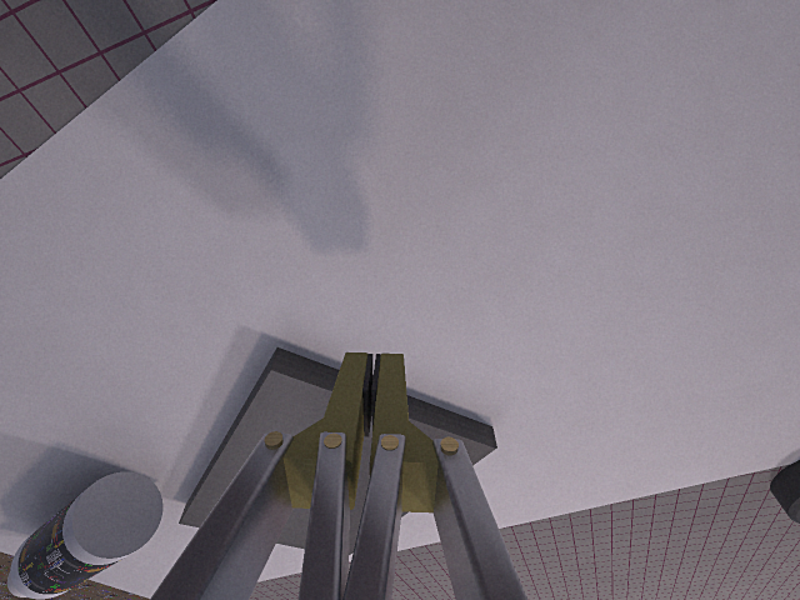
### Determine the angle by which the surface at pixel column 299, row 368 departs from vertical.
about 0 degrees

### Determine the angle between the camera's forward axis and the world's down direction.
about 39 degrees

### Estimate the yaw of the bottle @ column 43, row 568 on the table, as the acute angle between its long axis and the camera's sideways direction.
about 43 degrees

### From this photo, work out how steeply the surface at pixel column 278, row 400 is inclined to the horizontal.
about 0 degrees

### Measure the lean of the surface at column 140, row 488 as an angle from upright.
about 0 degrees

